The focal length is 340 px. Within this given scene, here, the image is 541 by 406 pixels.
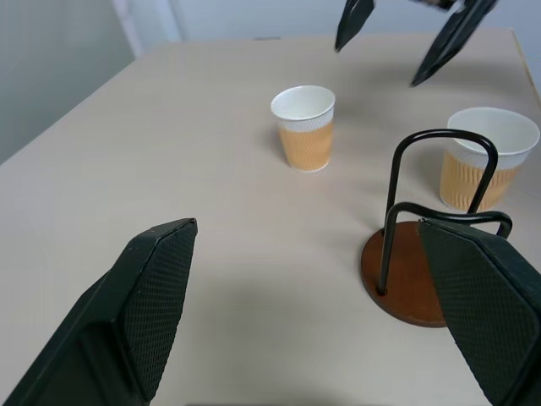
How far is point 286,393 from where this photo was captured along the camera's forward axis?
0.248 metres

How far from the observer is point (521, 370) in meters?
0.061

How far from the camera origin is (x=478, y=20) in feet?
0.688

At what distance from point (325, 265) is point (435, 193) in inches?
5.92

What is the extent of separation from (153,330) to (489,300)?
0.071 metres

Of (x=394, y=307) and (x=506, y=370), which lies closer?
(x=506, y=370)

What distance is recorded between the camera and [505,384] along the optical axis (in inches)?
2.57

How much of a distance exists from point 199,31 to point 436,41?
788 mm

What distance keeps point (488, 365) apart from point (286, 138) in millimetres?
326

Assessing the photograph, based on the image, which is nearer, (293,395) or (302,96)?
(293,395)

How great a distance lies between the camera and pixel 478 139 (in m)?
0.221

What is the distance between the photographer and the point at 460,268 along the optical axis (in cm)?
8.1

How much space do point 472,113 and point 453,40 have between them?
137mm

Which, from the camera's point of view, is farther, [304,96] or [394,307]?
[304,96]

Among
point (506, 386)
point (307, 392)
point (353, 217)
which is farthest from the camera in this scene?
point (353, 217)

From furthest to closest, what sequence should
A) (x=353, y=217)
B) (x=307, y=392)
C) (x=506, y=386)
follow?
(x=353, y=217) → (x=307, y=392) → (x=506, y=386)

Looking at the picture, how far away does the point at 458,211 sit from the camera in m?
0.338

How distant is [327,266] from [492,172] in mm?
155

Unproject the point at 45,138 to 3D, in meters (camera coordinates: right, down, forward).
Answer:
(-0.409, -0.120, 0.598)

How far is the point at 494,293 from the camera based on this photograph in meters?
0.068

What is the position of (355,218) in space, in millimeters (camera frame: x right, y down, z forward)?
(88, 15, 349)

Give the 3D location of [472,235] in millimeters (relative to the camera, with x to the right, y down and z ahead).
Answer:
(48, 7, 79)

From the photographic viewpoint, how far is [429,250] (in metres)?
0.099
